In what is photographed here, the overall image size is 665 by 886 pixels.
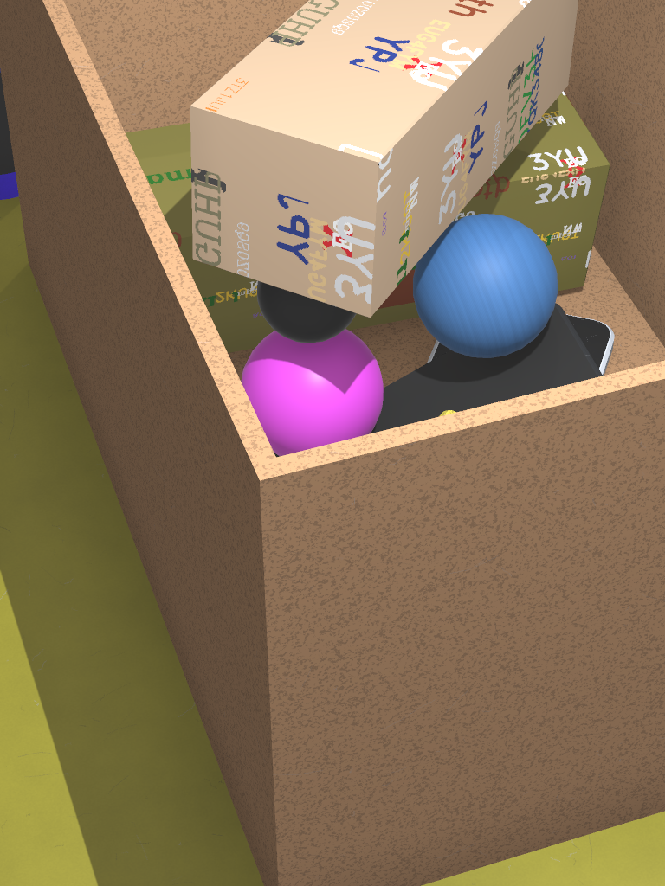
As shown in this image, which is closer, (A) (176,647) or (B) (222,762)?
(B) (222,762)

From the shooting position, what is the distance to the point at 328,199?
2.288 ft

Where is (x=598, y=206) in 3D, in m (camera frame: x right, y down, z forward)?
(0.117, -0.104, 0.882)

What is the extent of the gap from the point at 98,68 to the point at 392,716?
37.3 cm

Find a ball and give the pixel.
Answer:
(486, 286)

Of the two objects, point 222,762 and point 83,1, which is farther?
point 83,1

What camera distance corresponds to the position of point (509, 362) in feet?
2.627

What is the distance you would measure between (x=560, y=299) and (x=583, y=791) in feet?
0.957

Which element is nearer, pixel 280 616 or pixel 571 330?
pixel 280 616

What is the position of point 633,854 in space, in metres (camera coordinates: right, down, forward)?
(0.106, 0.145, 0.710)

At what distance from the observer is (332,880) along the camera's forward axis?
2.230 feet

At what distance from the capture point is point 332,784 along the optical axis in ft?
2.104

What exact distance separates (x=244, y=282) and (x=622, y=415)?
30.9cm

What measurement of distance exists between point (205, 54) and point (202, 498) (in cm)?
32.3

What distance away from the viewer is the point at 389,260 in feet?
2.357

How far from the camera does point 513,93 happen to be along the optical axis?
0.787 meters

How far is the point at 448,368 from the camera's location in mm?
813

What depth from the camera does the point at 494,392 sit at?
795 mm
